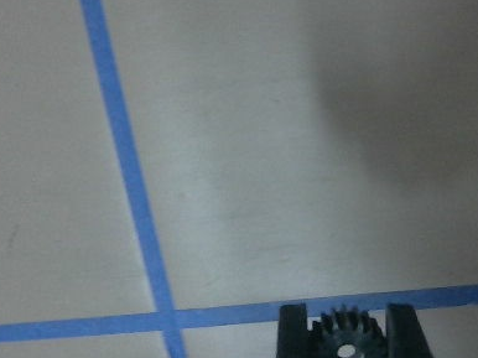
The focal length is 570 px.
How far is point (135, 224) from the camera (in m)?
0.278
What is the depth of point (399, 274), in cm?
27.0
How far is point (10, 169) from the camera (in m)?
0.279
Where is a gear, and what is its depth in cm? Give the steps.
Location: (346, 341)
Edges: (312, 355), (386, 350)
Size in pixels = √((386 − 312)² + (355 − 350)²) = 74 px
Physical size ≈ 1.7 cm
Distance from the camera = focal length × physical size / size in pixels = 570 × 1.7 / 74 = 13.1 cm
